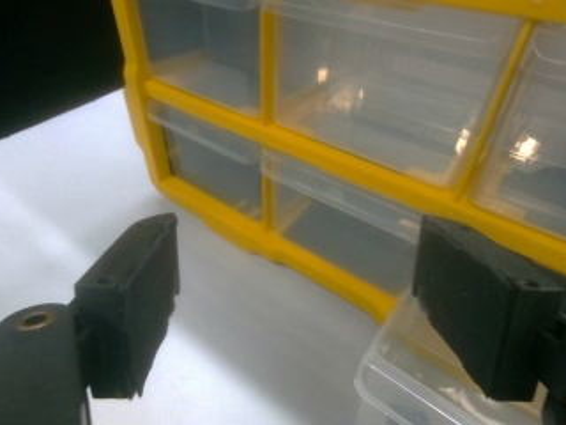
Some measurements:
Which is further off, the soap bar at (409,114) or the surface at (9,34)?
This photo doesn't show any soap bar.
